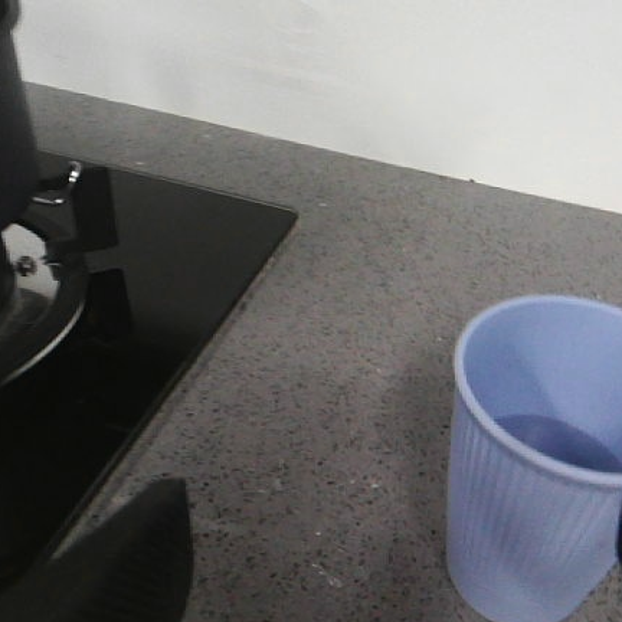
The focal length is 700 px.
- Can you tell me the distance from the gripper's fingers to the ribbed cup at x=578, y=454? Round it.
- 16 centimeters
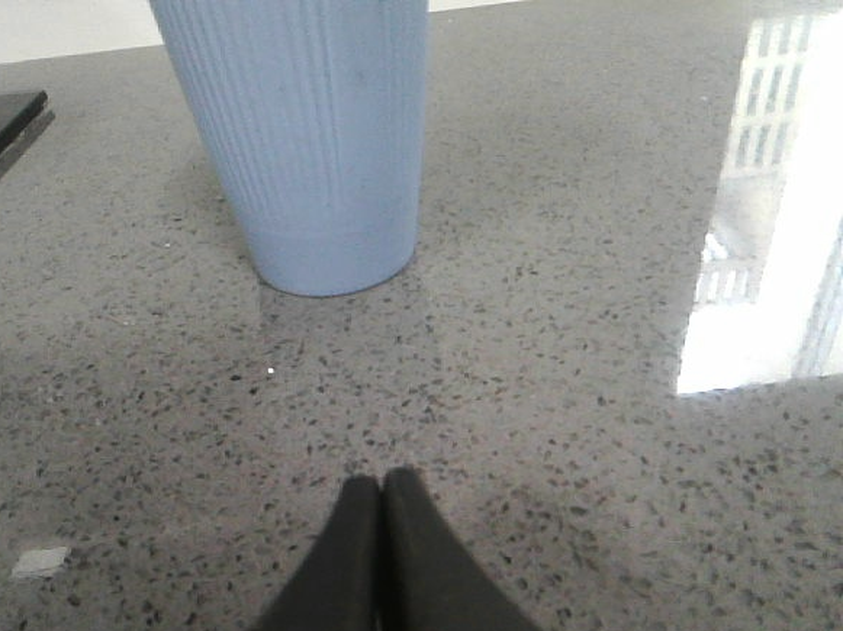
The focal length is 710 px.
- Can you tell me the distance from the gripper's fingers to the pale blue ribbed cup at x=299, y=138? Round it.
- 11 centimeters
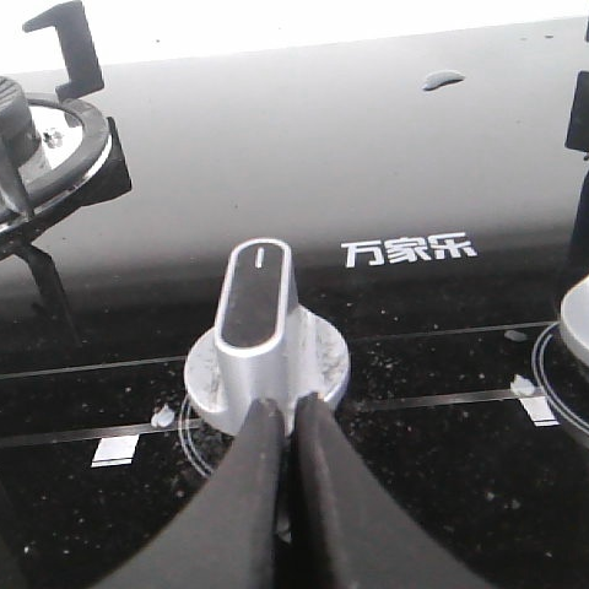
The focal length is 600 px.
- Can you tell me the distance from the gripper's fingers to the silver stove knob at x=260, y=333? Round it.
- 2 centimeters
